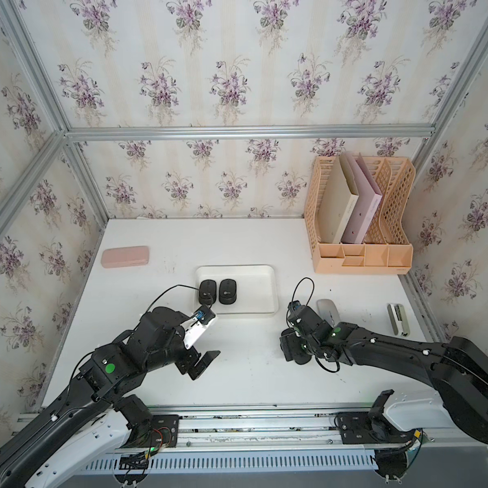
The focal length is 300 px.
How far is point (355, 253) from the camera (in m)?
1.03
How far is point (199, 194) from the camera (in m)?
1.18
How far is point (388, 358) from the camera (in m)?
0.52
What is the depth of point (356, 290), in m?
1.02
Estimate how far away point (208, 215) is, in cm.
126.1
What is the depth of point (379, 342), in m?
0.56
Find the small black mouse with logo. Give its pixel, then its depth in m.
(208, 291), 0.979 m
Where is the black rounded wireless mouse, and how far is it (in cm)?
(227, 290), 97.0 cm
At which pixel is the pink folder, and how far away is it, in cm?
(370, 195), 89.4 cm
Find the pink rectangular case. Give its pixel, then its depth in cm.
(139, 255), 109.0 cm
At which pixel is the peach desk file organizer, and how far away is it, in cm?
(386, 248), 102.4 cm
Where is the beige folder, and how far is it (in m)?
(338, 193), 1.025 m
